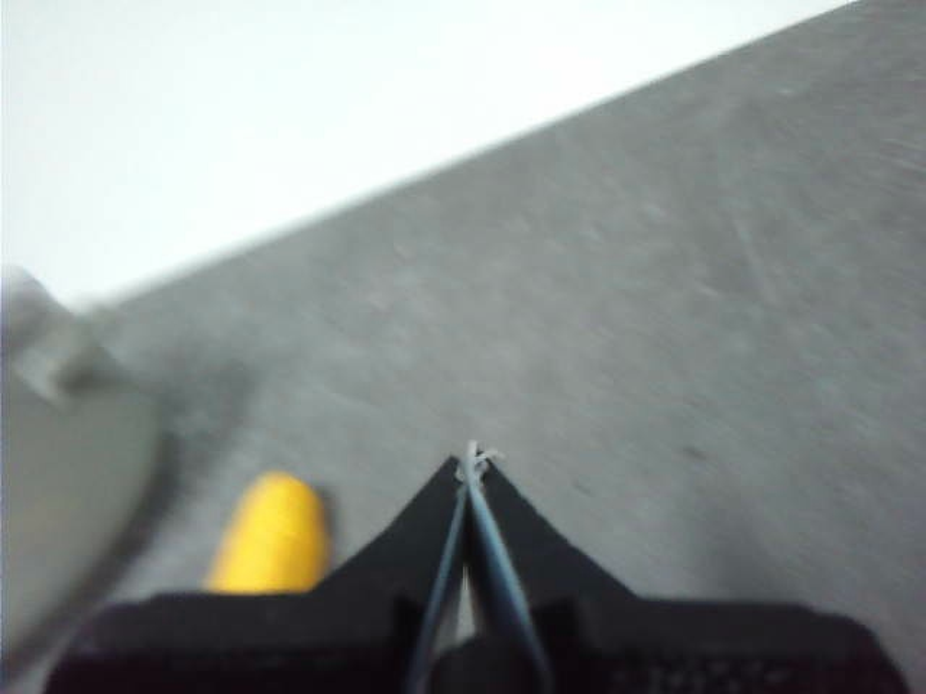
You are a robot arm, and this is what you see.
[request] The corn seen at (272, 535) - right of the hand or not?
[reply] nope
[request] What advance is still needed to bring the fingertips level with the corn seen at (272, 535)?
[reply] 15.3 cm more.
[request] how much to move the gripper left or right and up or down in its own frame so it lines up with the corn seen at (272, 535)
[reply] Shift 9.7 cm left and 12.5 cm down.
